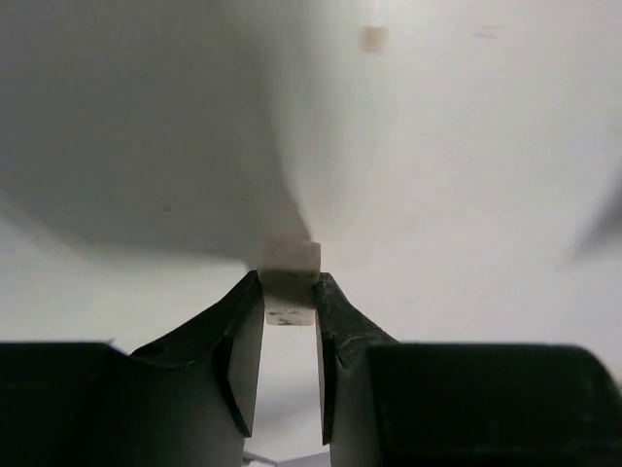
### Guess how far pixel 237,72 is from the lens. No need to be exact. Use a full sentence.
Pixel 237,72 lies at roughly 9 cm from the camera.

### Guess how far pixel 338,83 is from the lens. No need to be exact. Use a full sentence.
Pixel 338,83 lies at roughly 10 cm from the camera.

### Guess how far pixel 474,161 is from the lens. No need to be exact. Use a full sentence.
Pixel 474,161 lies at roughly 13 cm from the camera.

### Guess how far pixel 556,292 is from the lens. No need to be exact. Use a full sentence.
Pixel 556,292 lies at roughly 26 cm from the camera.

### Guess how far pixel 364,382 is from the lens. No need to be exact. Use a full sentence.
Pixel 364,382 lies at roughly 4 cm from the camera.

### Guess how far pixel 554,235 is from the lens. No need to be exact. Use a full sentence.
Pixel 554,235 lies at roughly 19 cm from the camera.

